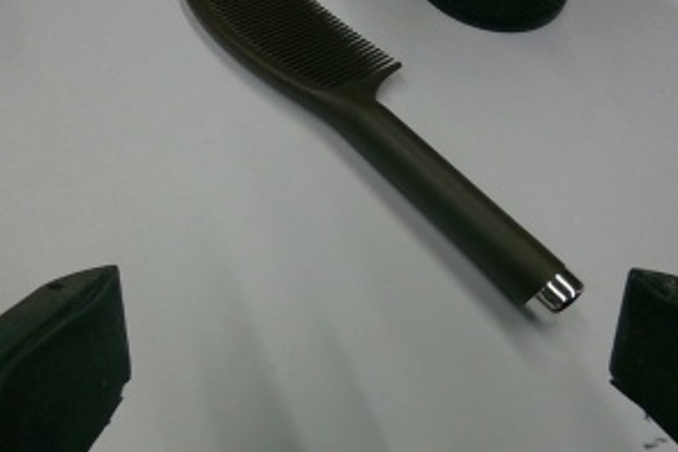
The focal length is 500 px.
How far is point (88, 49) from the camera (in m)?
0.203
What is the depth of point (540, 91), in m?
0.221
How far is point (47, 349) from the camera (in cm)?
6.5
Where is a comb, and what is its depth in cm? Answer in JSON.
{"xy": [277, 31], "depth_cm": 21.3}
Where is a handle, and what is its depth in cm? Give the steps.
Location: (501, 247)
Edges: (332, 92), (564, 306)
Span in the image = sqrt((564 - 332)**2 + (306 - 92)**2) = 316 px
True span ~ 11.3 cm
Distance from the camera = focal length * true span / span in the image = 500 * 11.3 / 316 = 17.9 cm
